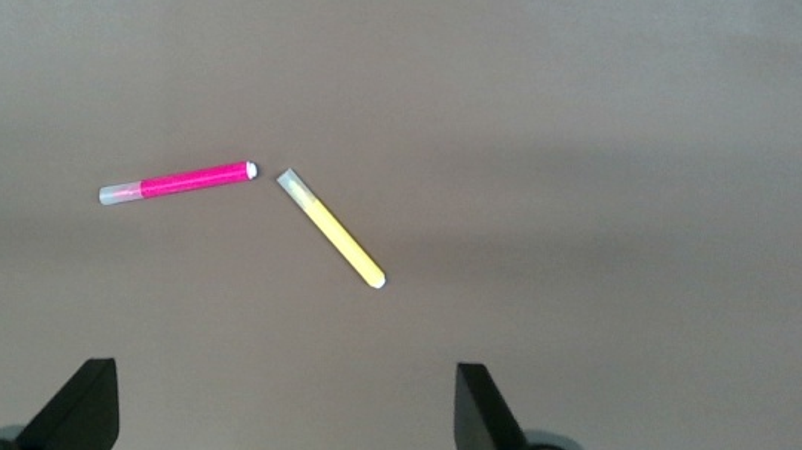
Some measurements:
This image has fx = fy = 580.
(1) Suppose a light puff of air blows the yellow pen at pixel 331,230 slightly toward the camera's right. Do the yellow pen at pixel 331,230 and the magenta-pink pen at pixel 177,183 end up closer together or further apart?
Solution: further apart
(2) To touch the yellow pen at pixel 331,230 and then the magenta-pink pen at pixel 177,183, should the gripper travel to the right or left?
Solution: left
